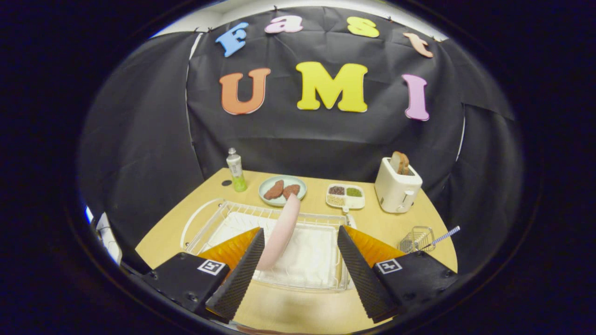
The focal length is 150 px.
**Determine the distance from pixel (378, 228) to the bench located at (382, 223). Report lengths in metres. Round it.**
0.03 metres

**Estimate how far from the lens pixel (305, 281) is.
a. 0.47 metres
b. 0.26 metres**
b

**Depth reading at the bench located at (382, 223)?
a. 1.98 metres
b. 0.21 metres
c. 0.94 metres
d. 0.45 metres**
d

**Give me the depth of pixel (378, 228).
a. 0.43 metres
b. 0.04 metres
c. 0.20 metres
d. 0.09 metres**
a

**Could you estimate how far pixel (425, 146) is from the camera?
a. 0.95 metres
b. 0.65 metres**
b

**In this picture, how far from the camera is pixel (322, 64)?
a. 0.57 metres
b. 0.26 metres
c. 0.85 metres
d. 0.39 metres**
a

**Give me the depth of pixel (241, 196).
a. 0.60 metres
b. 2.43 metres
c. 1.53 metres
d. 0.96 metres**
a

